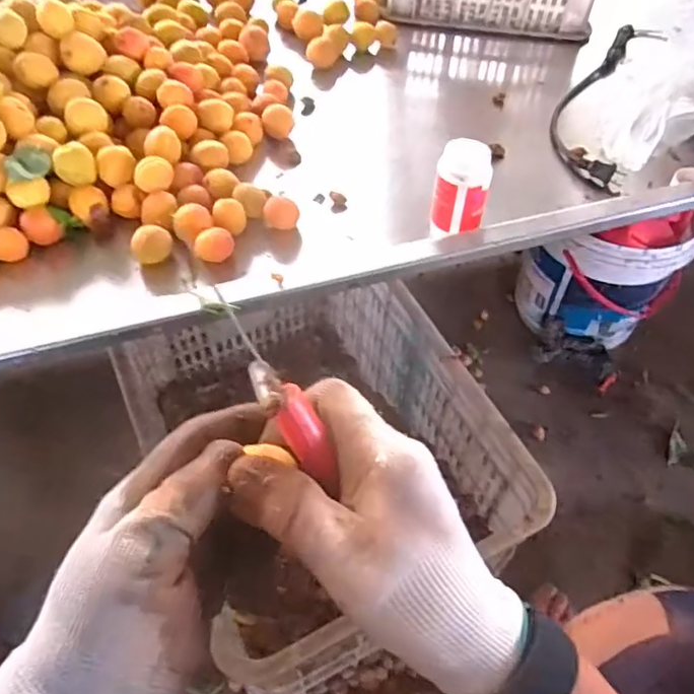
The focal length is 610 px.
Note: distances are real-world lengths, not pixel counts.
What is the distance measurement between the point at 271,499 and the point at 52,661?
90mm

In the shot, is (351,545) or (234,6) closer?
(351,545)

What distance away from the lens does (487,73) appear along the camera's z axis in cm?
97.1

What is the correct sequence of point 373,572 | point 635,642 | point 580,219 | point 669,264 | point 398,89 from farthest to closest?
point 398,89, point 669,264, point 580,219, point 635,642, point 373,572

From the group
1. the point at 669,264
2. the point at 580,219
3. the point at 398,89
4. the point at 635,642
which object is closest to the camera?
the point at 635,642

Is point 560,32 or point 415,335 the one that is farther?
point 560,32

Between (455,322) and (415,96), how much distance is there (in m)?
0.385

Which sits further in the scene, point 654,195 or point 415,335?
point 415,335

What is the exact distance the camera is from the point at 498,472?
0.685m

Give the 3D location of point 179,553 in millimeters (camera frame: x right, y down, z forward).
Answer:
(-63, 78, 233)

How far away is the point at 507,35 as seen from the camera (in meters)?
0.924

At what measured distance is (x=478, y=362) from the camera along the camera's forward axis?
3.293 feet

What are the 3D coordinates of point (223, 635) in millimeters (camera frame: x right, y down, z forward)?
(-105, 247, 528)

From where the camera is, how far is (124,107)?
2.268 feet

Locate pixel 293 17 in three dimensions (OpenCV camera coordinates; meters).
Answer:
(-0.076, -0.475, 0.875)

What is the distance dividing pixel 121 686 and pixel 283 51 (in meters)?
0.865

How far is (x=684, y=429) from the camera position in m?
0.932

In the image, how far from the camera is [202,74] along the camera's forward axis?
2.428 ft

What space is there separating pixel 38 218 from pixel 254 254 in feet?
0.688

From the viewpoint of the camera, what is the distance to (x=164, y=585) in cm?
22.6

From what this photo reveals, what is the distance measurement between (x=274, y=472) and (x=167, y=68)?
0.640 metres

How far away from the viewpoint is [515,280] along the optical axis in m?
1.100

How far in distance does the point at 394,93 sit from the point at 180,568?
0.923 m
